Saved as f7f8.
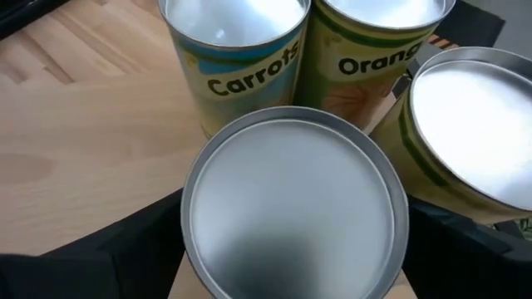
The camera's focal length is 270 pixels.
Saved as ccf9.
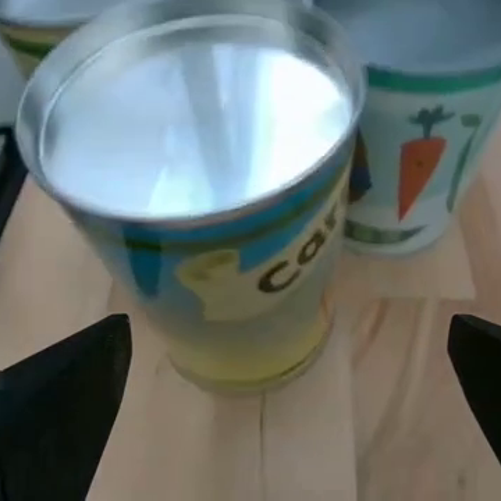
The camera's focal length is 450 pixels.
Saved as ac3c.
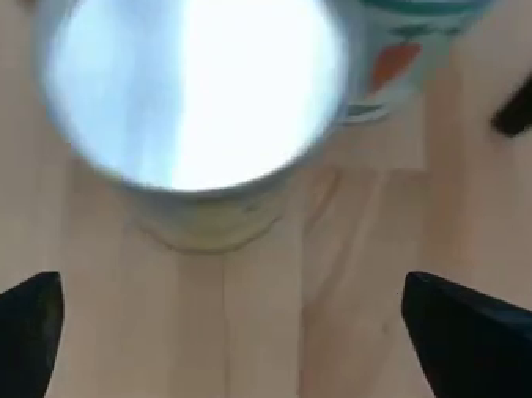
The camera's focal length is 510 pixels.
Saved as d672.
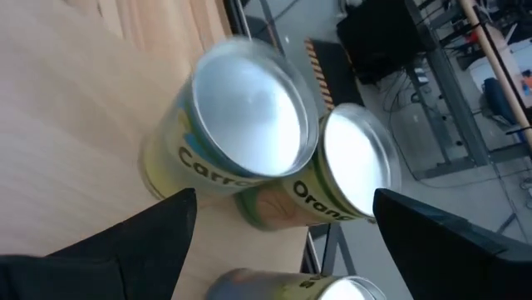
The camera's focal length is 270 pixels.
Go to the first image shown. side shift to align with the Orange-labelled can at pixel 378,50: Right by 4.4 cm.
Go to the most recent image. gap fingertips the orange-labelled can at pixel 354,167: 5.9 cm.
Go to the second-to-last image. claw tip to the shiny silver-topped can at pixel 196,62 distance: 5.0 cm.
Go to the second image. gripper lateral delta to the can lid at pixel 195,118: Left by 2.2 cm.
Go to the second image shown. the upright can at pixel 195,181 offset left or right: Left by 2.1 cm.
